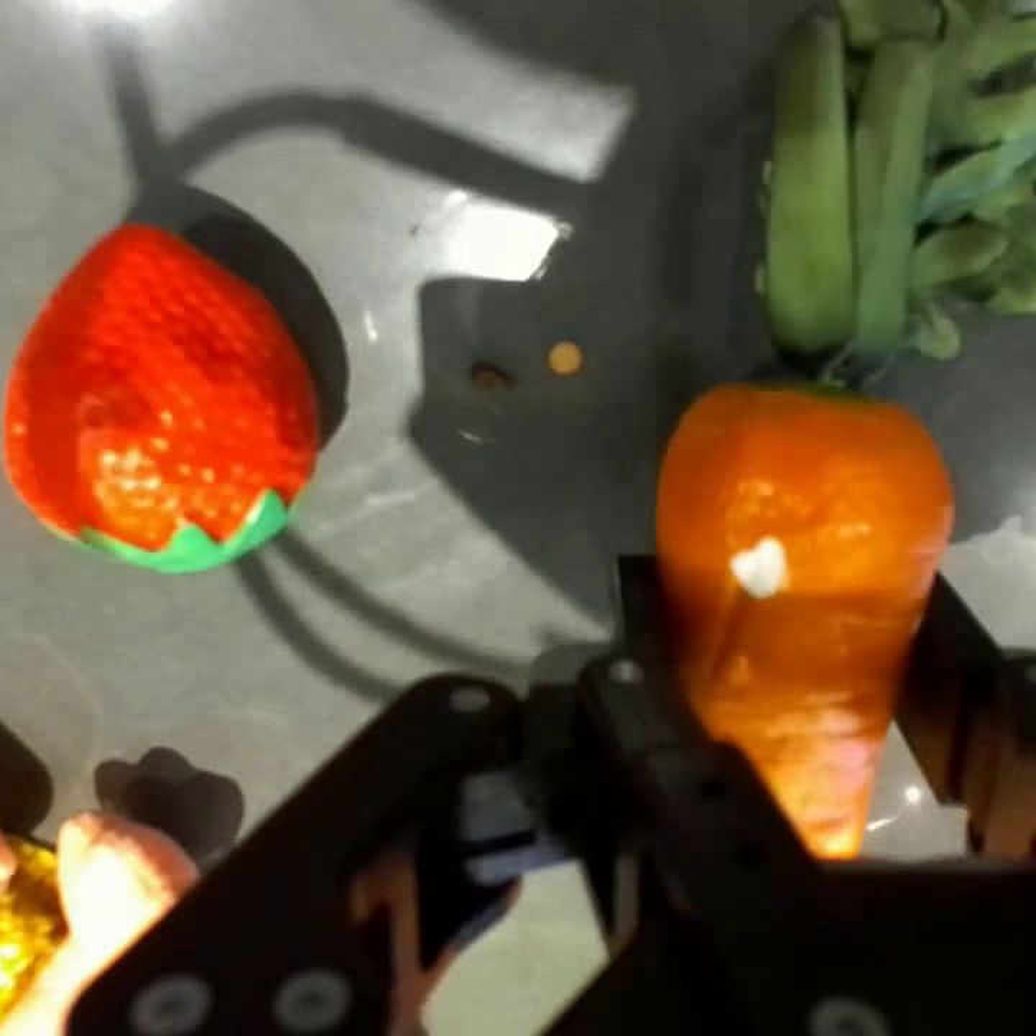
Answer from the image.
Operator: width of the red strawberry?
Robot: 4.3 centimetres
